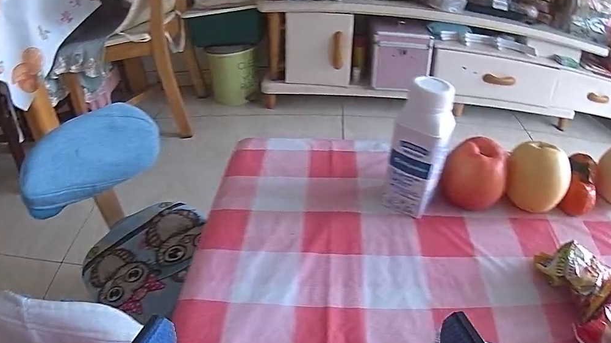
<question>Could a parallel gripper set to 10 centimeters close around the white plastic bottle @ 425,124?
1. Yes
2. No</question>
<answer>1</answer>
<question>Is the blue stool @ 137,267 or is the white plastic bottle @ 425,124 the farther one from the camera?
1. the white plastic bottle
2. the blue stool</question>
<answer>2</answer>
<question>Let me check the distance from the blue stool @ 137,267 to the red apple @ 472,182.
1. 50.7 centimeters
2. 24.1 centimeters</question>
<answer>1</answer>
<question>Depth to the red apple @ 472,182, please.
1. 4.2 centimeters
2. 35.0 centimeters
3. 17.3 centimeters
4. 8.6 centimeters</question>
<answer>2</answer>
